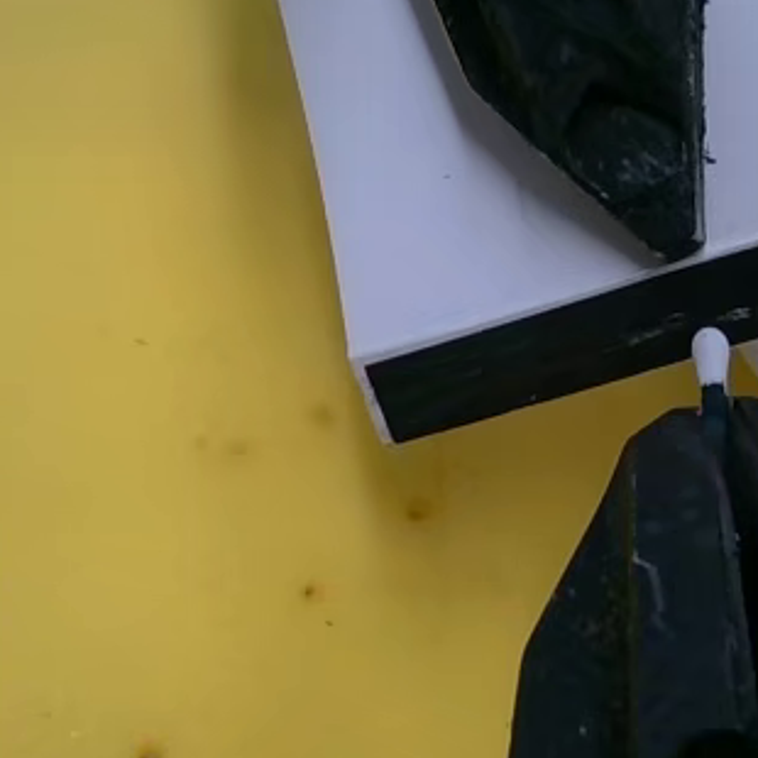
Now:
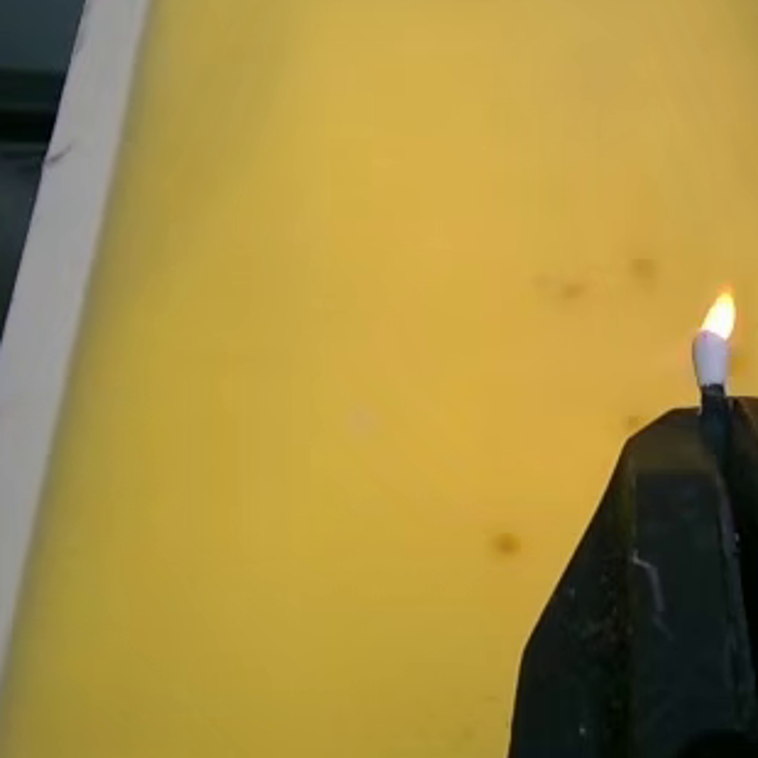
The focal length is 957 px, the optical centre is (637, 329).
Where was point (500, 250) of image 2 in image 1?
[159, 414]
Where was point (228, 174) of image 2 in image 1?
out of view
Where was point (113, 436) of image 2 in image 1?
out of view
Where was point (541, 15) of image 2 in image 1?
[218, 150]
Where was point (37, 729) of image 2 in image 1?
out of view
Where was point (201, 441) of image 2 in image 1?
out of view
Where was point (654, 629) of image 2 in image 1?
on the gripper
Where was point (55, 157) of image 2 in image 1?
out of view
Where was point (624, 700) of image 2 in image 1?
on the gripper
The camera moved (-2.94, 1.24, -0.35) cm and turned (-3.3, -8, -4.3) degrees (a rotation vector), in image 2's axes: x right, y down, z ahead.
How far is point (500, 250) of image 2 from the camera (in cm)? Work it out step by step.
Same point in image 1: (159, 414)
Lens distortion: small
Corrected for the turn = (159, 414) rotated by (3.3, 8, 4.3) degrees = (314, 326)
Shift in x = 314 - 500 = -186 px
Pixels from centre = 314 - 637 = -323 px
Depth = (focal length · move right - pixels from centre · move ahead) / shift = (957 · (-2.94) - (-323) · (-0.35)) / (-186) = (-2813.58 - 113.05) / (-186) = -2926.63 / (-186) = 15.7 cm
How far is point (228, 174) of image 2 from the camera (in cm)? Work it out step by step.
Same point in image 1: out of view, so can't triangulate
Depth by eye ≈ 14.8 cm
